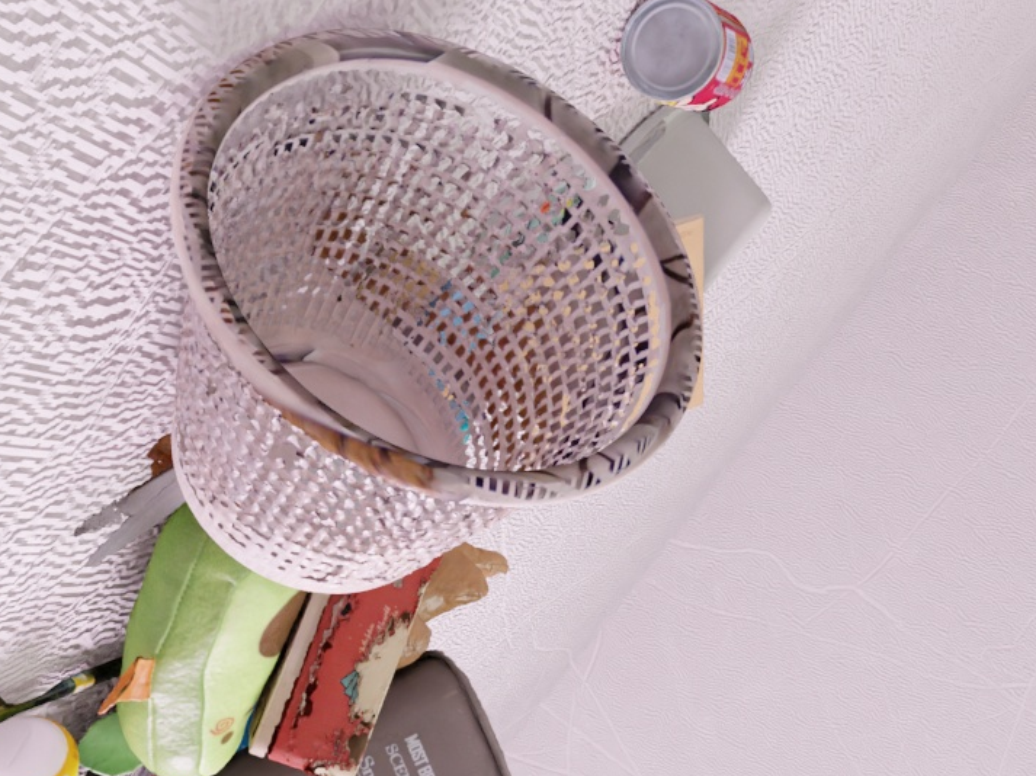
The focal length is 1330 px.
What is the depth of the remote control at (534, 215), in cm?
89.2
